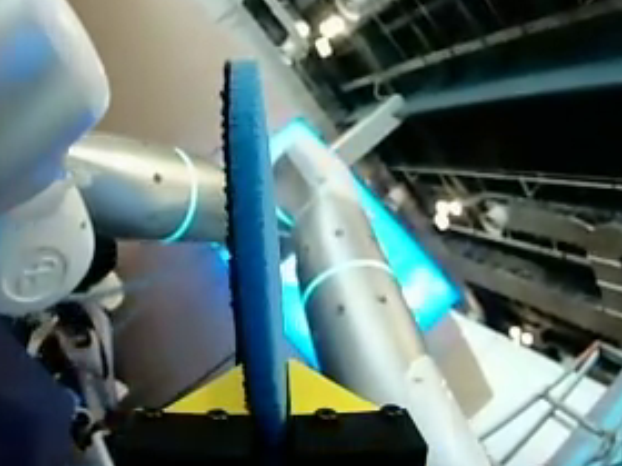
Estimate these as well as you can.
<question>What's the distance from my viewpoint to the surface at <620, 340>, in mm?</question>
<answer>About 5489 millimeters.</answer>
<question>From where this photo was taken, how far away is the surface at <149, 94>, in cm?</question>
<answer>202.9 centimeters or so.</answer>
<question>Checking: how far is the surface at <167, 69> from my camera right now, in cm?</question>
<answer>It's 204.9 centimeters away.</answer>
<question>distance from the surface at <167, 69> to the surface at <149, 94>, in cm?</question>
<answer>They're about 14.7 centimeters apart.</answer>
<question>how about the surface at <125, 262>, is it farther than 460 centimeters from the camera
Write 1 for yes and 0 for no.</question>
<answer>0</answer>
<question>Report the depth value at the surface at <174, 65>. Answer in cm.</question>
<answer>I'd estimate 205.7 centimeters.</answer>
